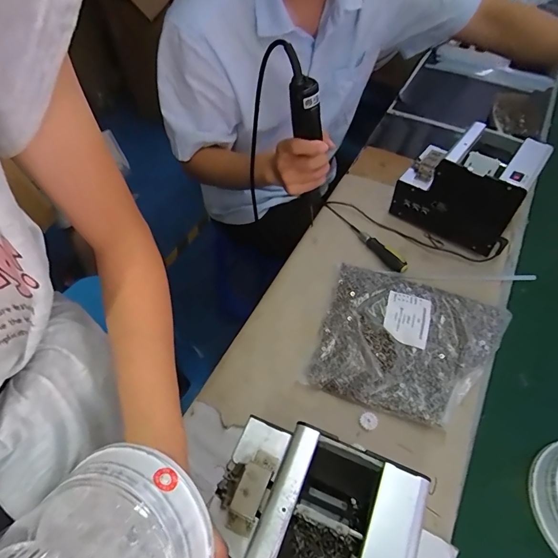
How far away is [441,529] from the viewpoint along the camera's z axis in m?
0.411

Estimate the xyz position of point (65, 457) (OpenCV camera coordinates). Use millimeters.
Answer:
(-190, 158, 337)

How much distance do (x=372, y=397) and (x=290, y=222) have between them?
479 millimetres

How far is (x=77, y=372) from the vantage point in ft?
1.140

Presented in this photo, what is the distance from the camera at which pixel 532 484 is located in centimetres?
43.5

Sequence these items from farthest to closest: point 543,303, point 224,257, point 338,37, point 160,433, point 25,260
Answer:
point 224,257 → point 338,37 → point 543,303 → point 160,433 → point 25,260

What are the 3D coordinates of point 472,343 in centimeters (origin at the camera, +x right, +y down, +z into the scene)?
(25.1, 8.4, 49.2)

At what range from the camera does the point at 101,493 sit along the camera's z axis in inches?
11.80

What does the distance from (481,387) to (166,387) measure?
0.387 metres

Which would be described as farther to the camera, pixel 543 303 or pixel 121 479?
pixel 543 303

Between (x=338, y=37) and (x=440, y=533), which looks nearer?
(x=440, y=533)

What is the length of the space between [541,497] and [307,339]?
1.038 ft

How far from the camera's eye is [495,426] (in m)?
0.511

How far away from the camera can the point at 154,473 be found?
309mm

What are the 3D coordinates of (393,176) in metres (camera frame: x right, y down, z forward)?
(0.220, -0.197, 0.730)

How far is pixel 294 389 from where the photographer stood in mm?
498

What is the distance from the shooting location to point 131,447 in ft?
1.083

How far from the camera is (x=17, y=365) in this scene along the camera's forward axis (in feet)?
0.925

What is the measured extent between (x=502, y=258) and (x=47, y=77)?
60.6 centimetres

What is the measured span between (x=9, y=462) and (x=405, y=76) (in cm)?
121.4

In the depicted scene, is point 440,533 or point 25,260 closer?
point 25,260

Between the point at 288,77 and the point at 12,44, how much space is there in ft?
1.417

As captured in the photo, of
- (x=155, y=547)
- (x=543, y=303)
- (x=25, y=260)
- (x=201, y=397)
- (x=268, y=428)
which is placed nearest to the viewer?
(x=25, y=260)
